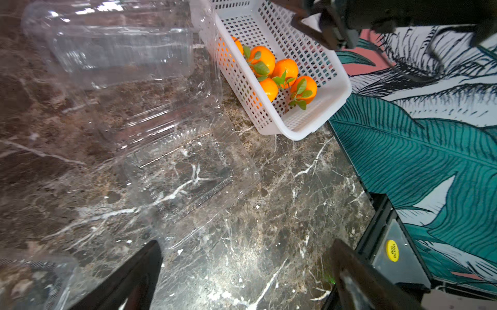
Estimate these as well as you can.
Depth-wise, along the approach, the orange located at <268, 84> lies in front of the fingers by 29.7 cm.
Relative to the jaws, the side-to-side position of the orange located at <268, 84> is 4.7 cm right.
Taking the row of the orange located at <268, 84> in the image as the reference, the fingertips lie below it.
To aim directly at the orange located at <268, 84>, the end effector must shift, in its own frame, up.
